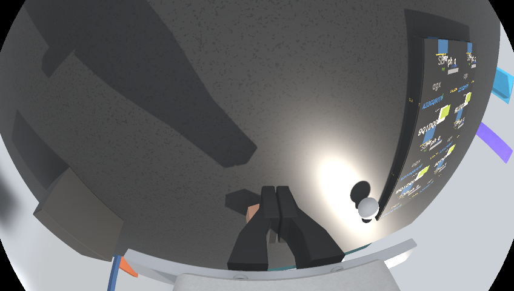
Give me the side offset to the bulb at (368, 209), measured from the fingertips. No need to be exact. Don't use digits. ten centimetres to the right
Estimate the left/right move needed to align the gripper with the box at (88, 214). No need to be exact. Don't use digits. sixteen centimetres to the left
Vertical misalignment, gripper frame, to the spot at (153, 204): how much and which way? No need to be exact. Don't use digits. two centimetres down
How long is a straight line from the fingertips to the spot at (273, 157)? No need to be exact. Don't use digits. three centimetres
